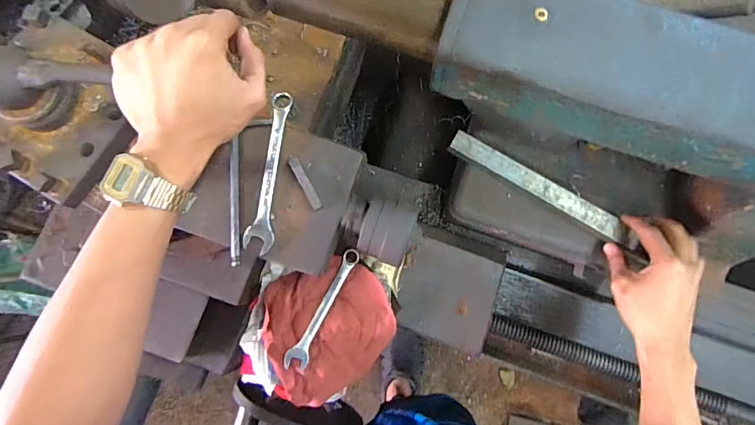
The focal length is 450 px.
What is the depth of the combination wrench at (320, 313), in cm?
56.4
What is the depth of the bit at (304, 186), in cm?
46.0
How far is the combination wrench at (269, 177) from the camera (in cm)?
46.9
